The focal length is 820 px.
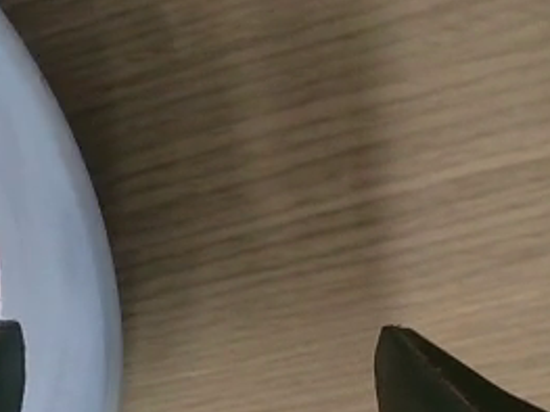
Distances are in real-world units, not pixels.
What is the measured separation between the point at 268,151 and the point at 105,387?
0.181 feet

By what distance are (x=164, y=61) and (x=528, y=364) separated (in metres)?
0.10

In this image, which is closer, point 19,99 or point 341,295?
point 19,99

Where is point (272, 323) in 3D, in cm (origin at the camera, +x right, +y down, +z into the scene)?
(-0.1, 2.4, 17.0)

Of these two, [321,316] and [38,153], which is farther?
[321,316]

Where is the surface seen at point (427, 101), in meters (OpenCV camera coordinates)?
(0.028, -0.019, 0.155)

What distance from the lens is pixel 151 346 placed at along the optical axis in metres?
0.17

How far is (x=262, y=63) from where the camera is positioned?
15.4 cm

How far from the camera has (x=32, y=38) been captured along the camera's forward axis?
0.502 ft

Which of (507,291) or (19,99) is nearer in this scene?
(19,99)

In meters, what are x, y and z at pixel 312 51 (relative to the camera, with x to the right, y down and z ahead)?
(0.007, -0.028, 0.153)

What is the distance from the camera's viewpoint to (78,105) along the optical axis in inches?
6.18

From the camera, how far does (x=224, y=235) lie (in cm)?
16.4

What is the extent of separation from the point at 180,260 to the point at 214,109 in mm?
32

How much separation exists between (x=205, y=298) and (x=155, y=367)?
0.02 metres

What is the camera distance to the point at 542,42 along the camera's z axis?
0.15 meters

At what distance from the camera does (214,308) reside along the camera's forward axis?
0.555 feet

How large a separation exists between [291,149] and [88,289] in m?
0.05

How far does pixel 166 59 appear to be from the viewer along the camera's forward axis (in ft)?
0.51

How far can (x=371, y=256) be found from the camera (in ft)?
0.54
